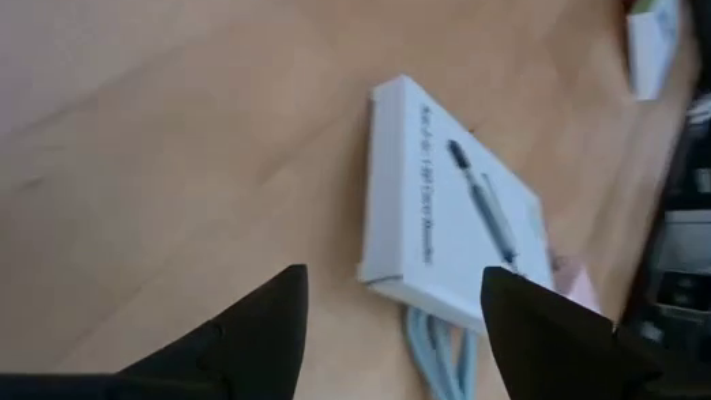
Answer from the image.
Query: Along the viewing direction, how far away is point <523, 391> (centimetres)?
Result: 8 centimetres
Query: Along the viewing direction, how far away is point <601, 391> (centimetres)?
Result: 6 centimetres
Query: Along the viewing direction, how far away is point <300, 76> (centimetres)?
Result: 15 centimetres
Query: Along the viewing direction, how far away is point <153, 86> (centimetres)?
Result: 12 centimetres
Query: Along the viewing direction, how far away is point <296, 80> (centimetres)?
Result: 15 centimetres
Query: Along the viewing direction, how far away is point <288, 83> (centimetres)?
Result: 15 centimetres
